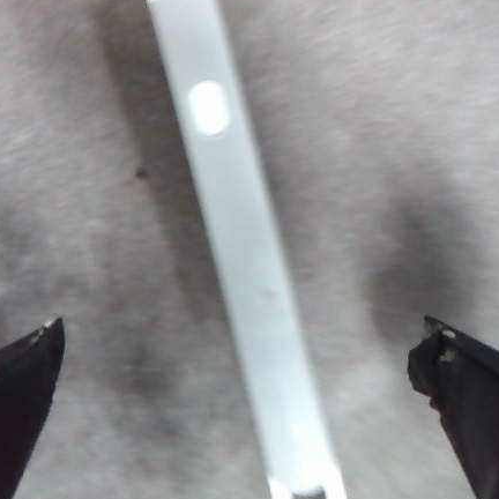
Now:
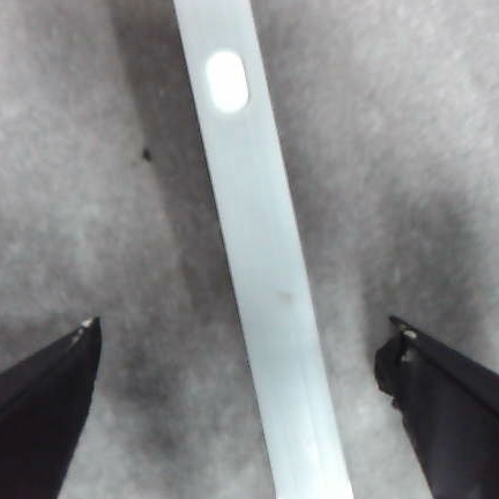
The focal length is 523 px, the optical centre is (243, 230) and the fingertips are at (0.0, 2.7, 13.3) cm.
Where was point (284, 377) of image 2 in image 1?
[272, 364]
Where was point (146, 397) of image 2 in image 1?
[149, 390]
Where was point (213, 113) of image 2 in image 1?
[196, 135]
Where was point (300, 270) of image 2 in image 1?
[283, 271]
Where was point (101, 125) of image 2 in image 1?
[99, 148]
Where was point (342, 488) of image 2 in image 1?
[325, 460]
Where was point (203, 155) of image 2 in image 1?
[188, 172]
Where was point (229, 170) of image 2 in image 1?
[211, 184]
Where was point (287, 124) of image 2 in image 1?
[265, 141]
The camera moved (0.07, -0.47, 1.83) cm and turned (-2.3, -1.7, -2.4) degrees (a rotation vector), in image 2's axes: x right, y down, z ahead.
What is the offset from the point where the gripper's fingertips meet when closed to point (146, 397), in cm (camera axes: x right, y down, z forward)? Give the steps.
Match in image 1: (149, 390)
Lens distortion: small
Without the rotation = (149, 390) rotated by (2.3, 1.7, 2.4) degrees = (160, 363)
Shift in y = 363 - 397 = -34 px
Pixels from centre = 363 - 230 = 133 px
Depth = (focal length * move down - pixels from centre * move ahead) / shift = (523 * (-0.47) - 133 * 1.83) / (-34) = (-245.81 - 243.39) / (-34) = -489.2 / (-34) = 14.4 cm
Right of the camera = (x - centre x) * depth / focal length = (146 - 243) * 14.4 / 523 = -2.7 cm
Down from the camera = (y - centre y) * depth / focal length = (397 - 230) * 14.4 / 523 = 4.6 cm
From the fingertips = (right, down, depth) - fingertips = (-2.7, 4.6, 14.4) - (0.0, 2.7, 13.3) = (-2.7, 1.9, 1.1) cm
Between the fingers? no
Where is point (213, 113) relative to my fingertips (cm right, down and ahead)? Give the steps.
Match in image 1: (196, 135)
Lens distortion: small
Without the rotation = (196, 135) rotated by (2.3, 1.7, 2.4) degrees = (216, 112)
Shift in x = 216 - 213 = 3 px, too small to triangulate
Depth ~ 12.4 cm
Right of the camera = (x - centre x) * depth / focal length = (213 - 243) * 12.4 / 523 = -0.7 cm
Down from the camera = (y - centre y) * depth / focal length = (113 - 230) * 12.4 / 523 = -2.8 cm
From the fingertips = (right, down, depth) - fingertips = (-0.7, -2.8, 12.4) - (0.0, 2.7, 13.3) = (-0.7, -5.5, -0.9) cm
Between the fingers? no
